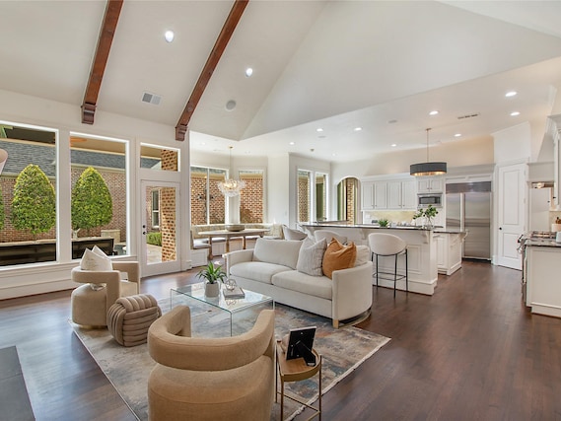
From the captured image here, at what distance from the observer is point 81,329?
327cm

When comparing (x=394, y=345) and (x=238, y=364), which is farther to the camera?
(x=394, y=345)

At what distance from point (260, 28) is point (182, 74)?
1.65 metres

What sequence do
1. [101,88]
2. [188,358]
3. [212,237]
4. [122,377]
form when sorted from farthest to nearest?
[212,237], [101,88], [122,377], [188,358]

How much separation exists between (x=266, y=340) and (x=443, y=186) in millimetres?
8078

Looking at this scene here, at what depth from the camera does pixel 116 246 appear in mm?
5941

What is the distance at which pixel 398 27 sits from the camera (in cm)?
469

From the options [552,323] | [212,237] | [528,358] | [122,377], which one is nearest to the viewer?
[122,377]

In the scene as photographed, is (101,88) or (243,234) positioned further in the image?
(243,234)

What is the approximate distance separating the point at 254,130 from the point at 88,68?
3.61 meters

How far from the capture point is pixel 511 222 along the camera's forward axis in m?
6.85

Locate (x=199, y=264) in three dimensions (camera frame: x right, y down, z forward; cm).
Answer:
(-196, 130, 704)

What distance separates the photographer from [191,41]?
495 cm

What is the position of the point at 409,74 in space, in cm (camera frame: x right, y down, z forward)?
(202, -214, 474)

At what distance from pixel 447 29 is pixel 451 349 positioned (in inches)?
166

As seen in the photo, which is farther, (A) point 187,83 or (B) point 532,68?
(A) point 187,83

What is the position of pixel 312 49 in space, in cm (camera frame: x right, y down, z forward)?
(61, -316, 585)

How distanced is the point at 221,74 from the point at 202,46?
768 millimetres

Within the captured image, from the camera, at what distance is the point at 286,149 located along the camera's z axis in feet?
28.5

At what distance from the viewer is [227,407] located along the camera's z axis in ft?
4.68

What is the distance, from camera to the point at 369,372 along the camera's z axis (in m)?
2.52

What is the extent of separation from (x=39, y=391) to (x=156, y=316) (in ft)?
3.44

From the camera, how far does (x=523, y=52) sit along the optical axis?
12.7 feet
